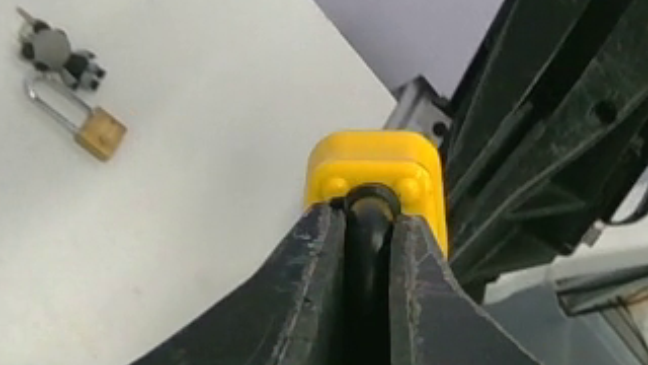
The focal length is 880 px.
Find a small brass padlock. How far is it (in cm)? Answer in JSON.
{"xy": [98, 134], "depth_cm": 59.5}
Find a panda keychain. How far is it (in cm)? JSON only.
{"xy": [43, 43], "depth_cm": 58.5}
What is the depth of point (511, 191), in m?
0.263
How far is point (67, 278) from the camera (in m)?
0.546
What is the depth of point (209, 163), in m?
0.672
